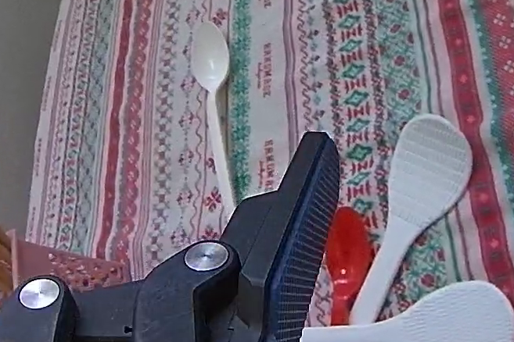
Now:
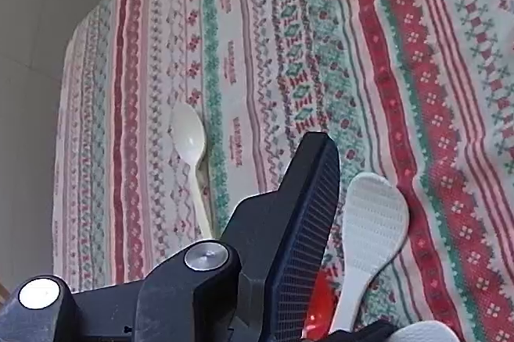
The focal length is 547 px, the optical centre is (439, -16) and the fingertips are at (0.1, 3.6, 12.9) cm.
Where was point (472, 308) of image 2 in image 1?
out of view
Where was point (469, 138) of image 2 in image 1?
out of view
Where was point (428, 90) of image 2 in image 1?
[502, 33]
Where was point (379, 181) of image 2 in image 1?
[441, 124]
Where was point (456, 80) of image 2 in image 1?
out of view
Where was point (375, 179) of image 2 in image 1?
[436, 122]
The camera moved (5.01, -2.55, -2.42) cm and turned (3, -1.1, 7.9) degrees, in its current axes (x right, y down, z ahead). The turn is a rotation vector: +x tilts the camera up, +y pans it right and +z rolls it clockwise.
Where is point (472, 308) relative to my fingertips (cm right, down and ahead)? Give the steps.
Match in image 1: out of view, so can't triangulate
Depth ≈ 23.9 cm
Right of the camera ≈ 1.7 cm
Down from the camera ≈ 16.2 cm
Offset = (right, down, depth) − fingertips = (1.7, 16.2, 23.9) − (0.1, 3.6, 12.9) = (1.6, 12.6, 11.0) cm
Between the fingers? no
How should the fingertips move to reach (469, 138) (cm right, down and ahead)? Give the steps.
Match in image 1: out of view, so can't triangulate
Depth ≈ 28.5 cm
Right of the camera ≈ 1.6 cm
Down from the camera ≈ 8.3 cm
Offset = (right, down, depth) − fingertips = (1.6, 8.3, 28.5) − (0.1, 3.6, 12.9) = (1.5, 4.7, 15.6) cm
Between the fingers? no
